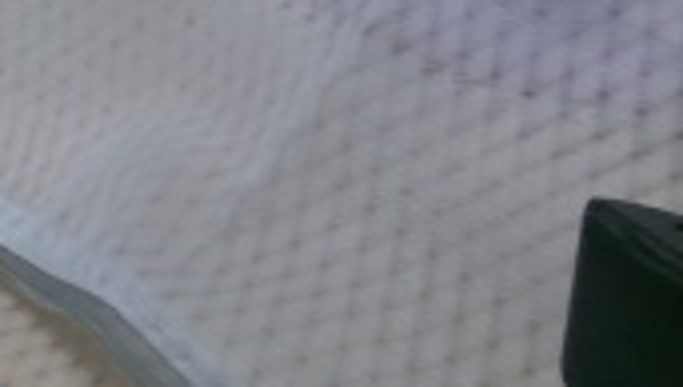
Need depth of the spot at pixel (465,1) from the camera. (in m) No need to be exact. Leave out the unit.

0.18

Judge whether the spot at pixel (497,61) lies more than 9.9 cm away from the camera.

Yes.

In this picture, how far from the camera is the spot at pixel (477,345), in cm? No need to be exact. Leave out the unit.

16

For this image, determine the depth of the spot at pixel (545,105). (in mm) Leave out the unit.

174

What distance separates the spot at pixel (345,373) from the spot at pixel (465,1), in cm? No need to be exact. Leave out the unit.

8

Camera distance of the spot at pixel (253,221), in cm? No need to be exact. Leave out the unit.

17

